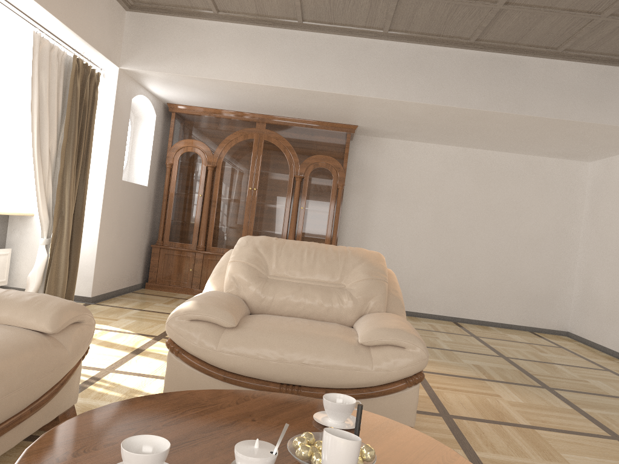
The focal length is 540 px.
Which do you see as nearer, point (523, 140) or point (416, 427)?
point (416, 427)

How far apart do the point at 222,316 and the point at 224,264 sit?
0.76 metres

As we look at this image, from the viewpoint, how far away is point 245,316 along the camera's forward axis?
9.54 ft

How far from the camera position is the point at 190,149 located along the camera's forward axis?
6612 mm

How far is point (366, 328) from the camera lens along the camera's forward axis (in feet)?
8.82

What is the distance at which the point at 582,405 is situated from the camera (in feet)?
12.1

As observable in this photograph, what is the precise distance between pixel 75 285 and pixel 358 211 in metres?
3.64

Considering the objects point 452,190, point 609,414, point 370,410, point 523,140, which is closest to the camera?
point 370,410

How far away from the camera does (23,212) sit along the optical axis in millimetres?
5100

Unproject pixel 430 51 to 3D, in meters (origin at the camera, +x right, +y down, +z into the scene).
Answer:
(1.15, -1.71, 5.09)

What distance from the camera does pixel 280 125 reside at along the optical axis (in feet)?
21.6

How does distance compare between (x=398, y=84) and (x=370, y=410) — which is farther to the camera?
(x=398, y=84)

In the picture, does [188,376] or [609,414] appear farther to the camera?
[609,414]

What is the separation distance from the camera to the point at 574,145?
612 cm

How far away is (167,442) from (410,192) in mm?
6197

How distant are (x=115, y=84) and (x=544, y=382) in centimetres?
467

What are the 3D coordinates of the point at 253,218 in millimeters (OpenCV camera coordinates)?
(-687, -167, 6587)

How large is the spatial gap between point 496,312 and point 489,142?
2.23 m

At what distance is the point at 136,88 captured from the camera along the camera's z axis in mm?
5676

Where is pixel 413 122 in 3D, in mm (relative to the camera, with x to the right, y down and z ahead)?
(1165, -1219, 5990)

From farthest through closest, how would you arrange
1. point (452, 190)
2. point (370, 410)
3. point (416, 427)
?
point (452, 190) → point (416, 427) → point (370, 410)

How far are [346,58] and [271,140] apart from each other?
1.75 m

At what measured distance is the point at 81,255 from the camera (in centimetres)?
520
